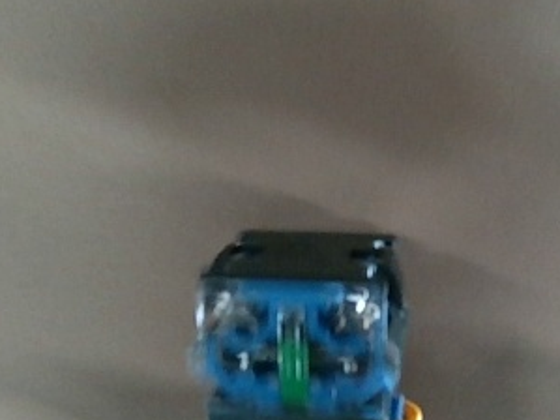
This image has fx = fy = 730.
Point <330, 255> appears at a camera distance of 0.136 m.
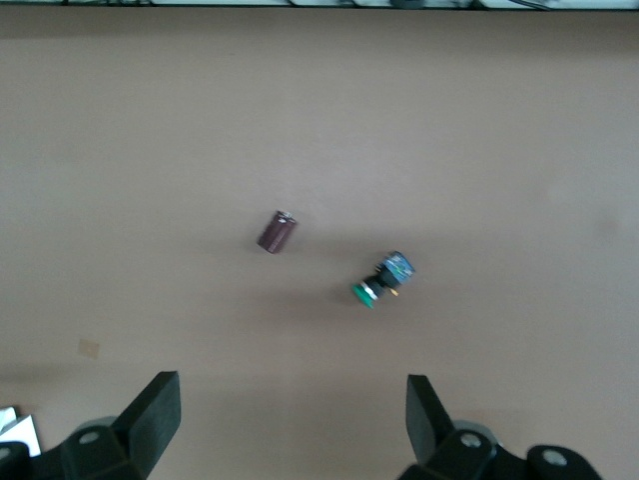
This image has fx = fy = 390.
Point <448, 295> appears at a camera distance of 0.520 m.
